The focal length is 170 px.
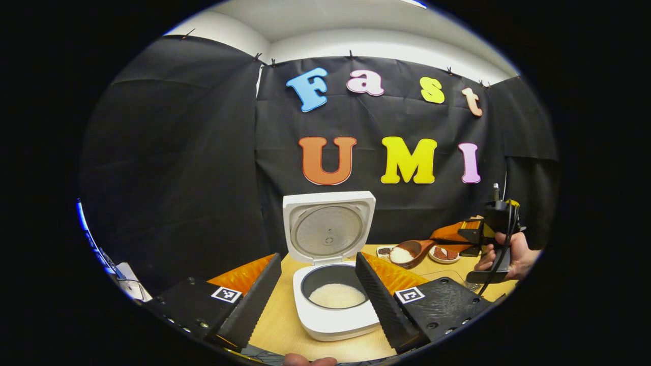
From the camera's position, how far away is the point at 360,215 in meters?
0.398

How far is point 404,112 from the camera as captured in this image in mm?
732

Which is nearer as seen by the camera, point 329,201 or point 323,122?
point 329,201

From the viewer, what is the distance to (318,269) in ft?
1.331

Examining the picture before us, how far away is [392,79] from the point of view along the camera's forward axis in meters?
0.703

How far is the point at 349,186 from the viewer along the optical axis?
0.847 metres

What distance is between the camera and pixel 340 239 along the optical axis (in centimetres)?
42.2

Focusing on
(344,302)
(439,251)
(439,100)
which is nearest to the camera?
(344,302)

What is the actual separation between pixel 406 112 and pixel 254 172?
93.0 centimetres

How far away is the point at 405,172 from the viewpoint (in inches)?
31.35

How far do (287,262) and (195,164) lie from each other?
0.616 m

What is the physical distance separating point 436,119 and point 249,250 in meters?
1.365

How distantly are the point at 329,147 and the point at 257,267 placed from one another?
800 millimetres

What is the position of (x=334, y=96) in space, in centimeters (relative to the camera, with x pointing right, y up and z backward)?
(5.8, 57.1, -79.3)

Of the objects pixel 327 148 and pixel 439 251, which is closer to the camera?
pixel 439 251

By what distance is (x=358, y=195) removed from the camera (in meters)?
0.378

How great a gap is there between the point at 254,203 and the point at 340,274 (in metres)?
0.631

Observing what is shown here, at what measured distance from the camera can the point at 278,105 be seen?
0.824 m

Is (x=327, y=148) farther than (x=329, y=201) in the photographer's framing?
Yes

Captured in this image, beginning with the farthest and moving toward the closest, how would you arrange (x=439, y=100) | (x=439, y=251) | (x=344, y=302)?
(x=439, y=100) > (x=439, y=251) > (x=344, y=302)

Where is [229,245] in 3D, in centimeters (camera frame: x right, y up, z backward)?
(-48.2, -34.5, -66.9)

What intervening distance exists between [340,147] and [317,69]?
1.983 feet

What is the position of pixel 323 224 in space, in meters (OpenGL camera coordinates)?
(-0.004, -0.110, -0.388)
